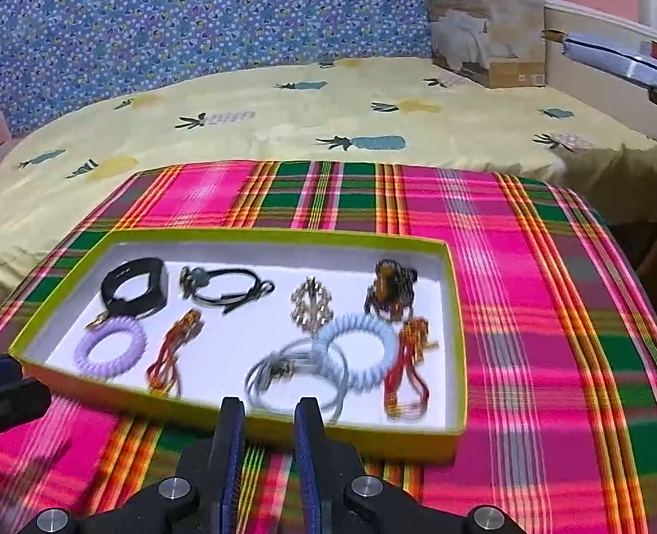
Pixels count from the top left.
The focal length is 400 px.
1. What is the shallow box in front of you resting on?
A bright plaid cloth
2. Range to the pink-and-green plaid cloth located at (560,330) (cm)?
24.8
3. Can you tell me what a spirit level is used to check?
A spirit level is used to check whether a surface is perfectly horizontal or vertical.
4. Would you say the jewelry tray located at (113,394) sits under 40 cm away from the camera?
Yes
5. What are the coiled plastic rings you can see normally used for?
Tying back hair
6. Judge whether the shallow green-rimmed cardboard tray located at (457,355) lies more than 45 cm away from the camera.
No
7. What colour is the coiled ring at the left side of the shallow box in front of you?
It is light purple.
